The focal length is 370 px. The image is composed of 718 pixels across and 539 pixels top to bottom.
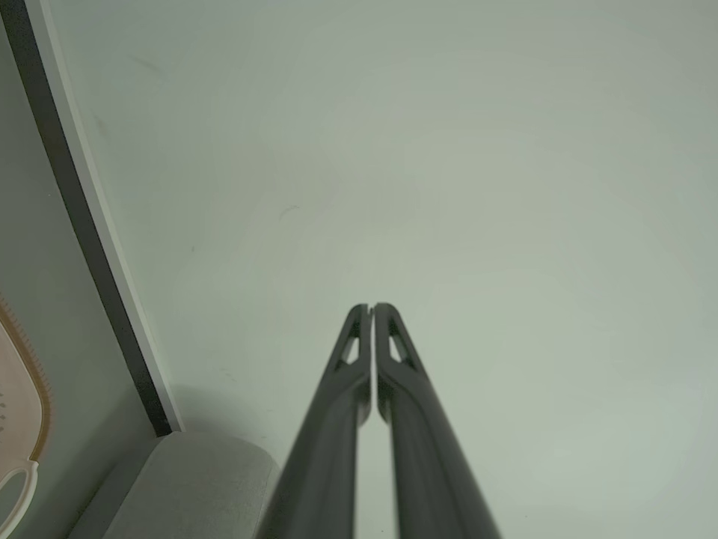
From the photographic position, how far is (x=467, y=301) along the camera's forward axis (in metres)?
0.670

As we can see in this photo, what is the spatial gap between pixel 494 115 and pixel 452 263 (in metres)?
0.240

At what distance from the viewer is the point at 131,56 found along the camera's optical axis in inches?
19.94

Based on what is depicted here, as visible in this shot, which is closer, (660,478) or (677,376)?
(677,376)

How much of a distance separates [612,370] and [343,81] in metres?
0.745

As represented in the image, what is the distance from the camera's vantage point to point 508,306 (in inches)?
26.46

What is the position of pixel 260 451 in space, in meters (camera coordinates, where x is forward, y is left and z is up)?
(0.705, 0.195, -0.362)

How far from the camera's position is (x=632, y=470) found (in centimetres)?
85.2

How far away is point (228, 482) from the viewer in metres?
0.613

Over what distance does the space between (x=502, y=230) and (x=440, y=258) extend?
11.1cm

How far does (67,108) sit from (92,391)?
1.579 ft

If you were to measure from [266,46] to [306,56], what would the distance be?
0.178ft

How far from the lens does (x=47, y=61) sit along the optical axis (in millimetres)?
500

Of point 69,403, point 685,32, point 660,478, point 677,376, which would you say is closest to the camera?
point 685,32

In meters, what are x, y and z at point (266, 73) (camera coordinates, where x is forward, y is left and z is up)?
(0.513, 0.128, 0.272)

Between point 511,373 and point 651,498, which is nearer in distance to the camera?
point 511,373

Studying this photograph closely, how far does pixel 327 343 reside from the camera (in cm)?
71.9

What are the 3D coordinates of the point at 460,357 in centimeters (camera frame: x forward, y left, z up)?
(72.9, -20.6, -17.8)

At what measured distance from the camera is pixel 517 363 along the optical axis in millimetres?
731

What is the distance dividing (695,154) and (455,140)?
0.368 metres

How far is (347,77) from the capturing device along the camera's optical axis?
514 mm

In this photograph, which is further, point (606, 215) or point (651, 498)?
point (651, 498)

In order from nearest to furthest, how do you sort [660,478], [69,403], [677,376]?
1. [69,403]
2. [677,376]
3. [660,478]
